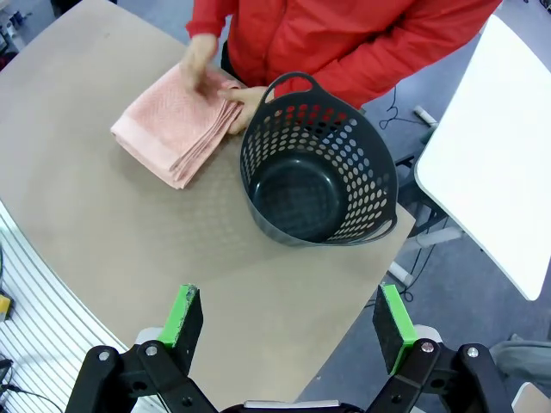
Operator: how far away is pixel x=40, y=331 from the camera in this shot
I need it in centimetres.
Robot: About 61.1 cm
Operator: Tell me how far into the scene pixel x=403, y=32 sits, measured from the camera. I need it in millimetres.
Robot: About 424 mm
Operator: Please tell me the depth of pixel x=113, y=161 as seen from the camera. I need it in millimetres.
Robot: About 602 mm
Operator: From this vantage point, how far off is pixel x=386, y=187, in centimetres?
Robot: About 48.9 cm
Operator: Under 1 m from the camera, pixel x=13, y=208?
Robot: Yes
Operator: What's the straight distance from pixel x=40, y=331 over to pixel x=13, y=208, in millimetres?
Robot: About 334 mm
